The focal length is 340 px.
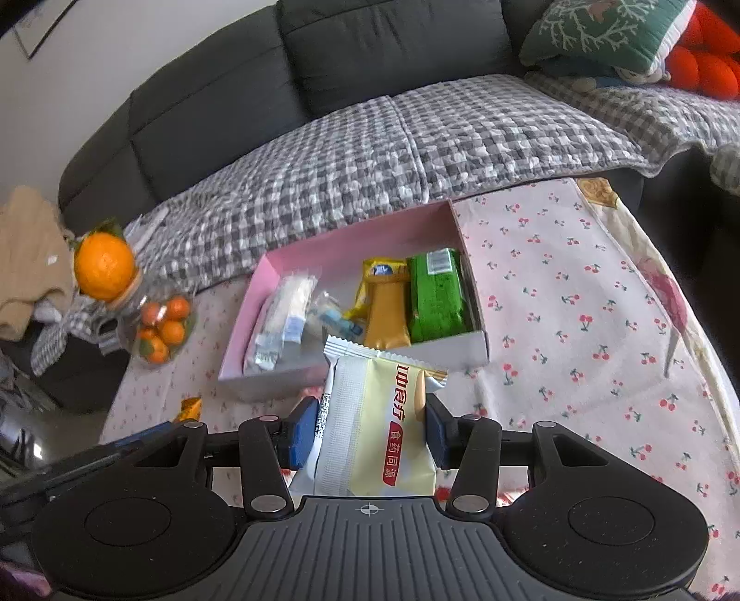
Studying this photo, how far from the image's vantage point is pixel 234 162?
814mm

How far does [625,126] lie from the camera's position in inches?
14.47

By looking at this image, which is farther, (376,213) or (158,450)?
(376,213)

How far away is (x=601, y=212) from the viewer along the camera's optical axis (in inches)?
12.85

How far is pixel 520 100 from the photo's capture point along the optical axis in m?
0.473

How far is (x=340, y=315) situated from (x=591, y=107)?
0.587 metres

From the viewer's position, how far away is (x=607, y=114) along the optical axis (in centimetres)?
40.6

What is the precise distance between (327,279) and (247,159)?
0.574 metres

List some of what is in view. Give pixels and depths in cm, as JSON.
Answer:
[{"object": "pink box", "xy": [351, 249], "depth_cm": 42.1}]

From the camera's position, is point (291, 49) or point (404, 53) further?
point (291, 49)

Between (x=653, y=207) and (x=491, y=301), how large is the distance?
0.362 metres

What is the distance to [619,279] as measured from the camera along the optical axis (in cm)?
26.7

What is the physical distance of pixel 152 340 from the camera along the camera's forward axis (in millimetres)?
436

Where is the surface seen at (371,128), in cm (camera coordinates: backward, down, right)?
(-57.5, -35.8, 0.0)

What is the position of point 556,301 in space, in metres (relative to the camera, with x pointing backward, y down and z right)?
(-0.283, -0.016, 0.169)

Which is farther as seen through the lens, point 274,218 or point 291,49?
point 291,49

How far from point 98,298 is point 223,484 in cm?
31.5

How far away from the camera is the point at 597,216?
1.072 feet
